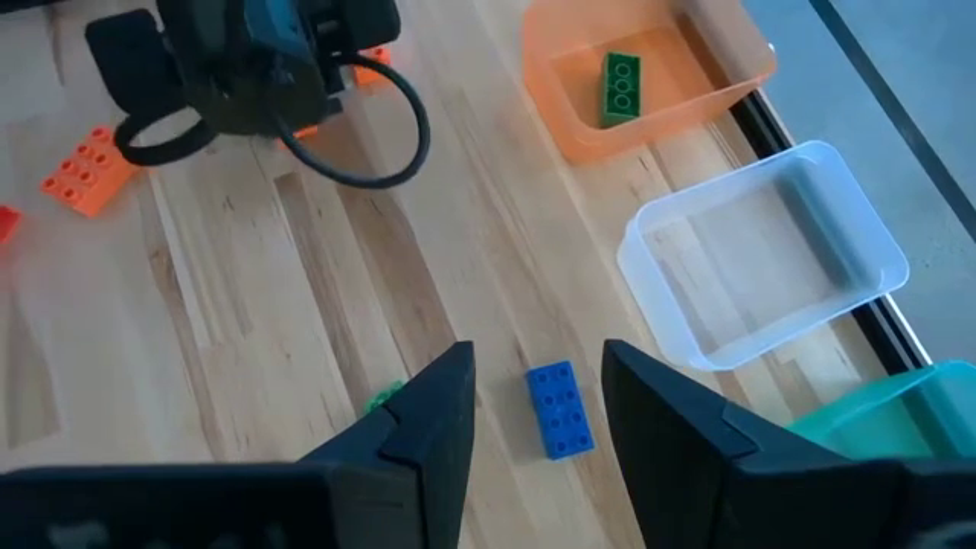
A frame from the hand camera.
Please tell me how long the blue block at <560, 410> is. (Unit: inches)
2.5
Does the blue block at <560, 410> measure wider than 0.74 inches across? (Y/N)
Y
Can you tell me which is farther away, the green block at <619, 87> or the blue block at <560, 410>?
green block
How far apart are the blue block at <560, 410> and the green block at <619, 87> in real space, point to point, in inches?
11.3
